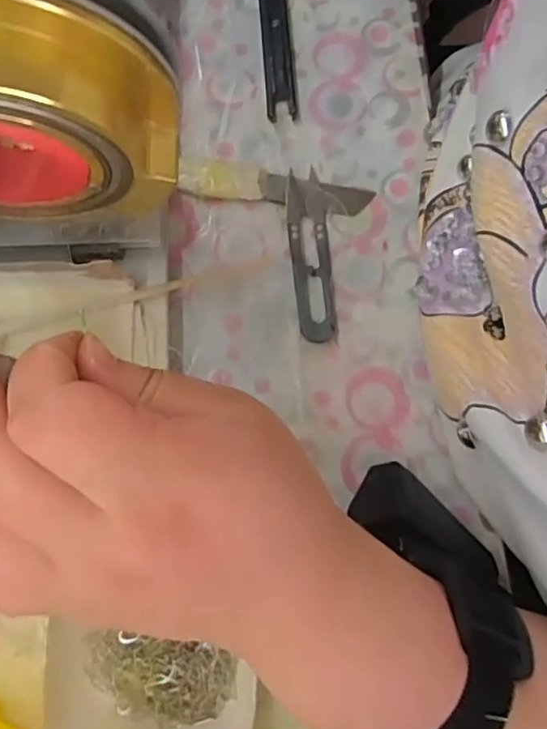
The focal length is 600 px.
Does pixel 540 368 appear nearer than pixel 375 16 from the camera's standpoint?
Yes

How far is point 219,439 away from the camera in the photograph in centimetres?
16.8

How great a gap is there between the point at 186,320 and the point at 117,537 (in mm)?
185

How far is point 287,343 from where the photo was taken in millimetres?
335

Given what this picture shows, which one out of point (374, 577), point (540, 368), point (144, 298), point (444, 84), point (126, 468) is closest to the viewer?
point (126, 468)

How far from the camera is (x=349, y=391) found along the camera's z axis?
332 mm

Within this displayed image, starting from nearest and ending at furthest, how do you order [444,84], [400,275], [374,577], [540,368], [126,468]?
[126,468] → [374,577] → [540,368] → [400,275] → [444,84]

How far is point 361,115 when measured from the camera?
1.153 ft

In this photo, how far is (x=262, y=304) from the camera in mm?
335

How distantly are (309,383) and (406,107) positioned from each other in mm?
180

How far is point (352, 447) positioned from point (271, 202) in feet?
0.474

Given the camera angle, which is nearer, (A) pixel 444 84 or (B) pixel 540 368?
(B) pixel 540 368

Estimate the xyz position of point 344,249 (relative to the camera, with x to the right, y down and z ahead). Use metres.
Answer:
(0.040, -0.067, 0.340)

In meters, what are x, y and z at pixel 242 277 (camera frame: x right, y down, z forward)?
(-0.018, -0.051, 0.335)

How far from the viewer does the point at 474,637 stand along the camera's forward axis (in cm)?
22.6

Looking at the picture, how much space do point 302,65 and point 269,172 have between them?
0.263 feet

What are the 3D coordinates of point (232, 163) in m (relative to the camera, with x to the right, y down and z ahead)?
(-0.025, -0.120, 0.340)

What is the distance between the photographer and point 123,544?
0.512 ft

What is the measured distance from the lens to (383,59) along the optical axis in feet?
1.178

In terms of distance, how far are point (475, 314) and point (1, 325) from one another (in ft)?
0.765

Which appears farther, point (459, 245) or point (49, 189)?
point (459, 245)

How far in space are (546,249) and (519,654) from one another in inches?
5.73

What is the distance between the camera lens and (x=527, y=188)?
0.238 metres
